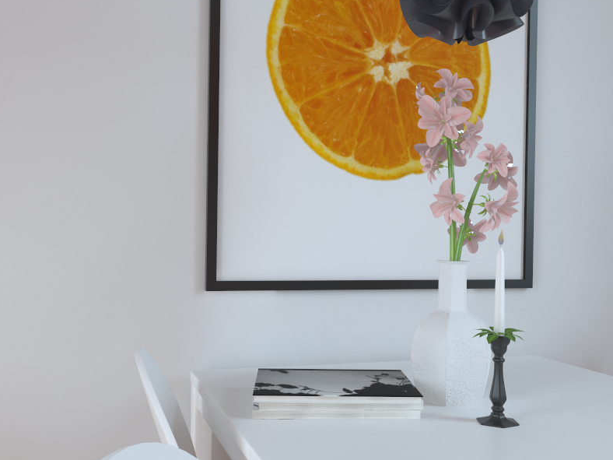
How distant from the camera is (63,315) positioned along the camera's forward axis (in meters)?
1.36

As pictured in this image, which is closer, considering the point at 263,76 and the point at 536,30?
the point at 263,76

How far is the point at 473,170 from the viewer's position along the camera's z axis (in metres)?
1.64

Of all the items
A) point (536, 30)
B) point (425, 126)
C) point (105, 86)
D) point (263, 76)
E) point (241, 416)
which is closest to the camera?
point (241, 416)

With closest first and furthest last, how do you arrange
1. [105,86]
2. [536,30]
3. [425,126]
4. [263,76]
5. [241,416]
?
[241,416] < [425,126] < [105,86] < [263,76] < [536,30]

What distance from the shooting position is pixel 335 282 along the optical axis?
1.52 meters

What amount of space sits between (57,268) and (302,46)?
695 millimetres

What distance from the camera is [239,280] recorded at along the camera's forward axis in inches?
57.6

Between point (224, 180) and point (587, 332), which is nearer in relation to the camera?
point (224, 180)

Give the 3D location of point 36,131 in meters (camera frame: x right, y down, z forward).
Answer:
(-0.53, -0.19, 1.35)

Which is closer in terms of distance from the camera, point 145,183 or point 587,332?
point 145,183

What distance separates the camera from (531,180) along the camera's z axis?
1.68 meters

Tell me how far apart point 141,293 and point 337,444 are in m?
0.64

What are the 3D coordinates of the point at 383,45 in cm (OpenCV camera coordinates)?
(17, -42, 157)

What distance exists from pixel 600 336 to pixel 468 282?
1.39 ft

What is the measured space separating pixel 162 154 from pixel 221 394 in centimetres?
52

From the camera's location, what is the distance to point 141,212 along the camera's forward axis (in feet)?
4.63

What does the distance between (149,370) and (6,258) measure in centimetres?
43

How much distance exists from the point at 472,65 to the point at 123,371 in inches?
41.3

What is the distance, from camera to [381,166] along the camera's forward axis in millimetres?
1565

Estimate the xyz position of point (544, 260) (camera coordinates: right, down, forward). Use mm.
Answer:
(590, 76, 1711)

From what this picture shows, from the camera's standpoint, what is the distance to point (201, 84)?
1451mm

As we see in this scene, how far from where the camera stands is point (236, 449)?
1.02 m
